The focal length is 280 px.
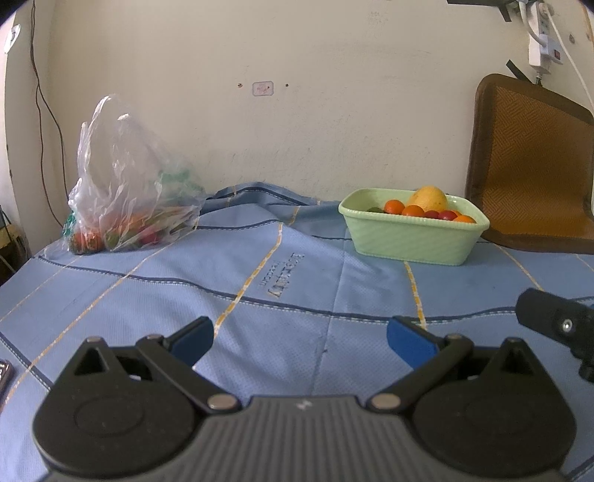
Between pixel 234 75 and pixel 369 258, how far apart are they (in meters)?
0.366

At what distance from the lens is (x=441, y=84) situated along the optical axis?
13.76 inches

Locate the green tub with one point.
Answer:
(412, 237)

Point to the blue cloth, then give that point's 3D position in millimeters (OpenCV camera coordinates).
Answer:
(156, 297), at (-144, 41, 241)

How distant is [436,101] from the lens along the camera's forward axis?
1.199 feet

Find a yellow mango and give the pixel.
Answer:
(427, 198)

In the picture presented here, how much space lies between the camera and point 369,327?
0.203m

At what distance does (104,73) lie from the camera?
365mm

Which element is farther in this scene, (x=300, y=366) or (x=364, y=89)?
(x=364, y=89)

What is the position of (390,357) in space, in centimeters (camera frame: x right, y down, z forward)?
(5.9, 7.0, 17.4)

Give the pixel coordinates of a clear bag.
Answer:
(126,185)

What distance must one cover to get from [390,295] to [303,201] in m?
0.265

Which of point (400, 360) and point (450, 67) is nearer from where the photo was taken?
point (400, 360)

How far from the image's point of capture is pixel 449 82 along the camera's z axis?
1.132 feet

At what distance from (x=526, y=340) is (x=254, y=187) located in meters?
0.442

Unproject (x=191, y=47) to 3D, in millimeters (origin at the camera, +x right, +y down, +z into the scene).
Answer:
(-199, -365, 354)

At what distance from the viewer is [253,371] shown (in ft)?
0.543

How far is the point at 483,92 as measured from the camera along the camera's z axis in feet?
1.048

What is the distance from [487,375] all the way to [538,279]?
0.283m

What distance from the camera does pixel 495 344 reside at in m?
0.167
